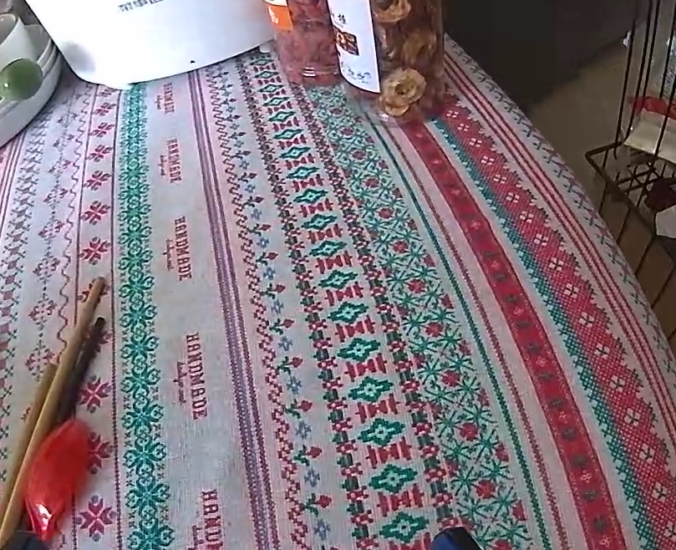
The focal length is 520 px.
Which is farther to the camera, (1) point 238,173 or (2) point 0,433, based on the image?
(1) point 238,173

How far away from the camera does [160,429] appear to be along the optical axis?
188 mm

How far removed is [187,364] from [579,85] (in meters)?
0.85

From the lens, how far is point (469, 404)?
0.18 m

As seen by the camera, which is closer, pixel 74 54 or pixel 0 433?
pixel 0 433

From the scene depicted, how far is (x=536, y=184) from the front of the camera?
0.24 metres

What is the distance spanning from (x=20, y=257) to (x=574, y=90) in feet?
2.78

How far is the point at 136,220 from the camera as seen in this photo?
10.21 inches

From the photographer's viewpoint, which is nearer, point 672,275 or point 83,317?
point 83,317

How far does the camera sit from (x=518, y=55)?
0.64 meters

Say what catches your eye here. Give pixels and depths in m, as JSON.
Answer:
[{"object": "red spoon", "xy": [59, 467], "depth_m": 0.172}]

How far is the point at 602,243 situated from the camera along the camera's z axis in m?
0.22

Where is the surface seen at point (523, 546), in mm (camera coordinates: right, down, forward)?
(66, 85, 148)

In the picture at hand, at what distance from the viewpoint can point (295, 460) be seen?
17.6cm

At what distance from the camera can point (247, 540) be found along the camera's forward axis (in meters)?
0.16

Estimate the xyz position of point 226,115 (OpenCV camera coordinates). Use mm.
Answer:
(-64, -100, 302)

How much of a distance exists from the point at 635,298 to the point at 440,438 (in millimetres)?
113

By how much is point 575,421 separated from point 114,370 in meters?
0.19
